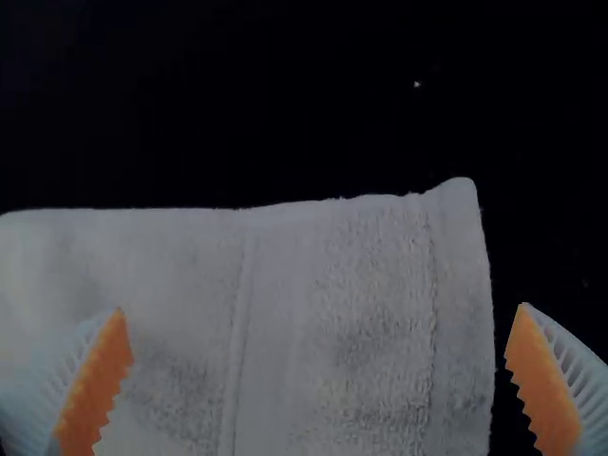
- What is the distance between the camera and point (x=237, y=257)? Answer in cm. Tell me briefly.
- The distance from the camera to point (x=237, y=257) is 19.9 centimeters.
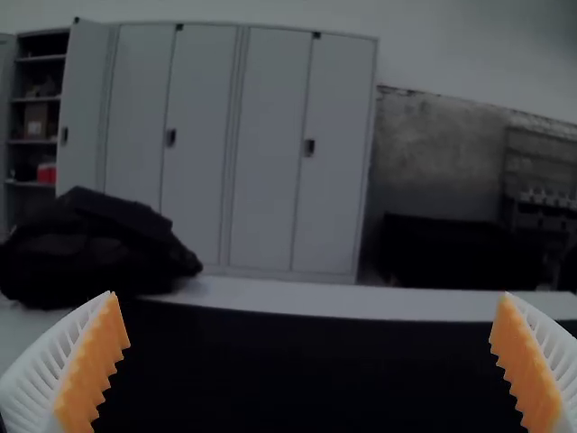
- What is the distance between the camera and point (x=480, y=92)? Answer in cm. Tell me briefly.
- The distance from the camera to point (x=480, y=92) is 406.4 centimeters.
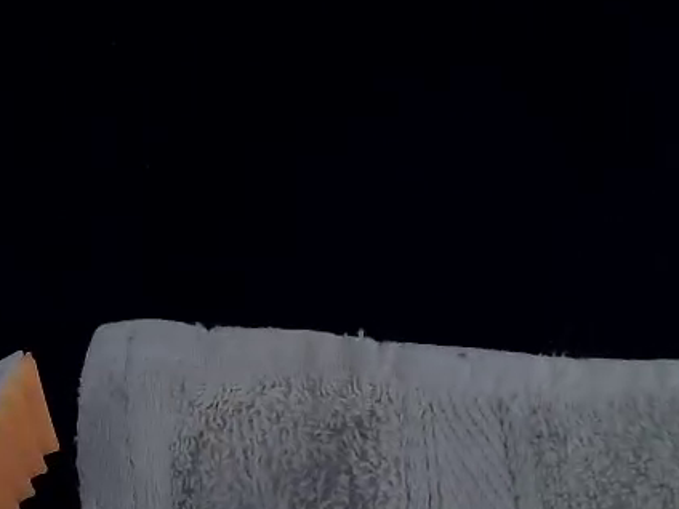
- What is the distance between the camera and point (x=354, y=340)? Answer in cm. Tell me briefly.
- The distance from the camera to point (x=354, y=340) is 16.4 centimeters.
